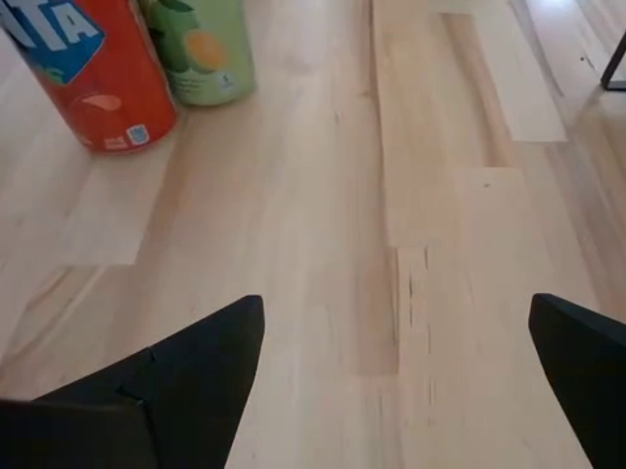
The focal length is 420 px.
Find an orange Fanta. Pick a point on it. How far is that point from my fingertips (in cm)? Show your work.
Where the fingertips would meet: at (403, 309), depth: about 10.9 cm
Orange Fanta: at (80, 38), depth: about 20.7 cm
Forward = object depth - fingertip depth = 20.7 - 10.9 = 9.8 cm
Right of the fingertips: about -15.0 cm
Down from the fingertips: about -11.7 cm
Total distance = sqrt(forward^2 + right^2 + down^2) = sqrt(9.8^2 + (-15.0)^2 + (-11.7)^2) = 21.4 cm
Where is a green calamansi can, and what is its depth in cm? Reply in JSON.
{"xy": [196, 26], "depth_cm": 25.0}
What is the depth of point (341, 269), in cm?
23.2
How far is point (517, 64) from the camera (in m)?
0.35
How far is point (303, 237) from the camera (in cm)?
24.3
